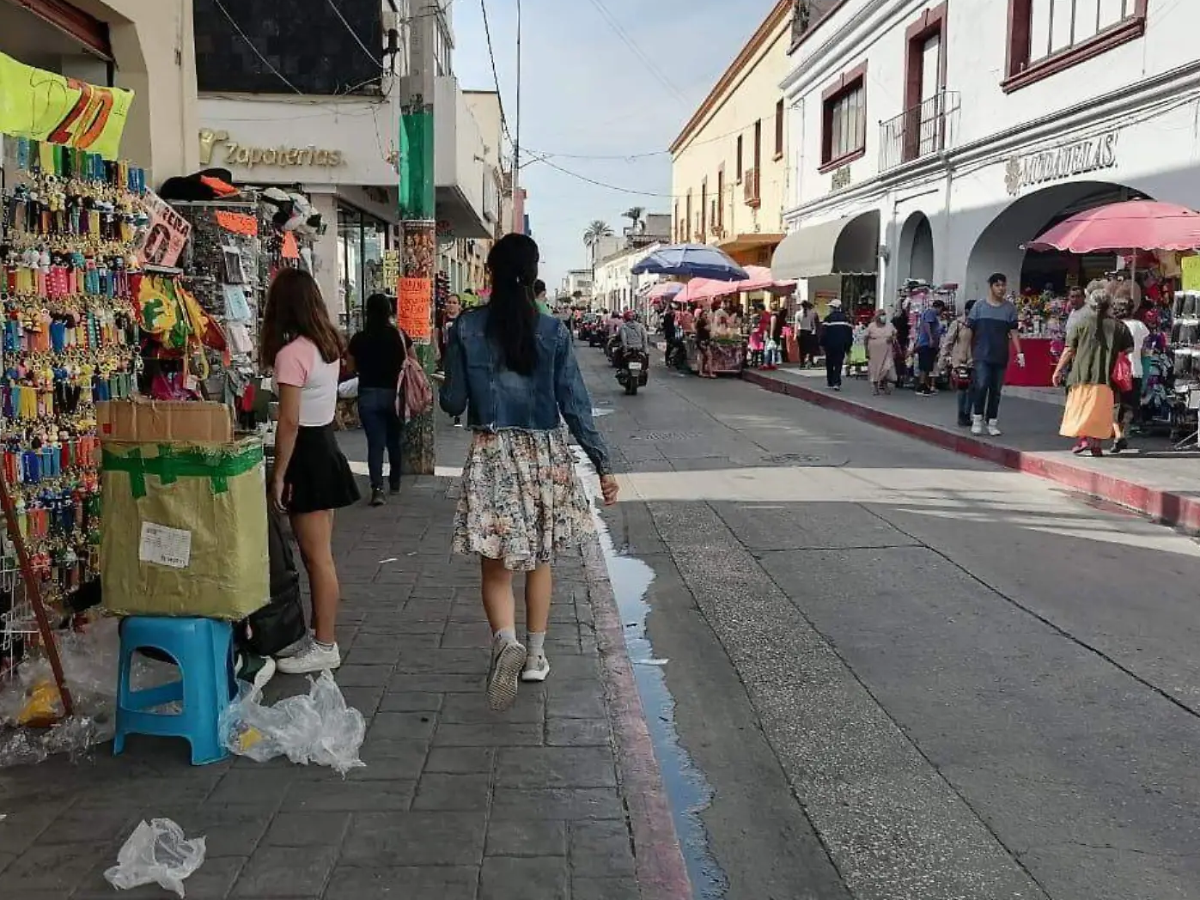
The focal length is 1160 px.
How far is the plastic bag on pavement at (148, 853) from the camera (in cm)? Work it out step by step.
Edge pixels: (168, 818), (128, 890)
Actual span ≈ 23.2 cm
Apparent span = √((168 − 128)² + (890 − 818)²) = 82 px
Distance from the camera = focal length × actual span ÷ apparent span = 1160 × 23.2 ÷ 82 = 328.2 cm
